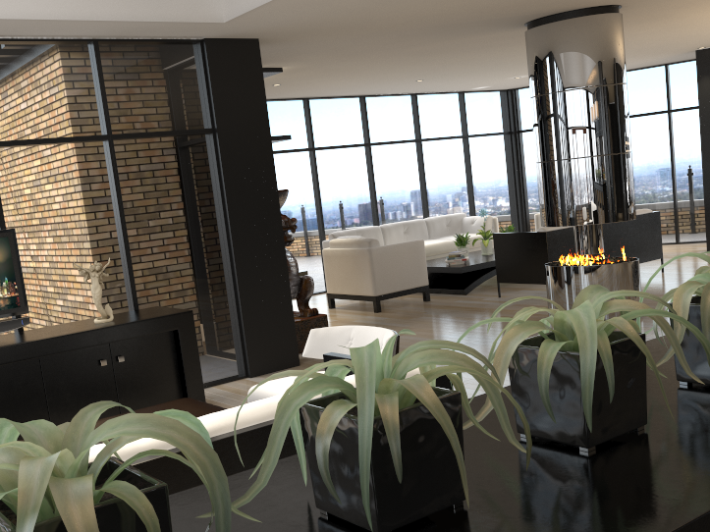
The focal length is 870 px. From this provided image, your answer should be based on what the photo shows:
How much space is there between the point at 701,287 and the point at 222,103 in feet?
19.2

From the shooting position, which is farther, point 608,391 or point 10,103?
point 10,103

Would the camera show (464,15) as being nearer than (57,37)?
No

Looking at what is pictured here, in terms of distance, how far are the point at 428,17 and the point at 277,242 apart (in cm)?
220

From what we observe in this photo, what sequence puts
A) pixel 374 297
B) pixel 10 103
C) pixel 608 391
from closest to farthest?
1. pixel 608 391
2. pixel 10 103
3. pixel 374 297

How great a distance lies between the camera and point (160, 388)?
604cm

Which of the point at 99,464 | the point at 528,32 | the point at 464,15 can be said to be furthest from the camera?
the point at 528,32

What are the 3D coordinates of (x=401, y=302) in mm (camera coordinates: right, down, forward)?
(561, 450, 10506)

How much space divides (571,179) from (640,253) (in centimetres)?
301

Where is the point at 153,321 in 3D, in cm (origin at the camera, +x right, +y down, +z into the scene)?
(-137, 38, 592)

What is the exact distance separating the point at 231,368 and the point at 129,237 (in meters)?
1.37

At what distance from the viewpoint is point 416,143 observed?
13.4 meters

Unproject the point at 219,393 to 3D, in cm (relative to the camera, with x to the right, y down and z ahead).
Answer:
(-105, 99, 672)

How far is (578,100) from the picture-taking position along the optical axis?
7.57 metres

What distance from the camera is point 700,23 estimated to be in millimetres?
9174

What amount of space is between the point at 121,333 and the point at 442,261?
245 inches

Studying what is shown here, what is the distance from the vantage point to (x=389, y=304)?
10.5m

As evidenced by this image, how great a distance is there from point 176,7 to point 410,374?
13.0ft

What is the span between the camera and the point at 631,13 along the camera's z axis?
26.3 ft

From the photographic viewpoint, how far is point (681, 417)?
4.38ft

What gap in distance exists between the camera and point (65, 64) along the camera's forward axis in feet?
20.9

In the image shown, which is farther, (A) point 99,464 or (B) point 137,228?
(B) point 137,228

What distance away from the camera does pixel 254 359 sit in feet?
23.5
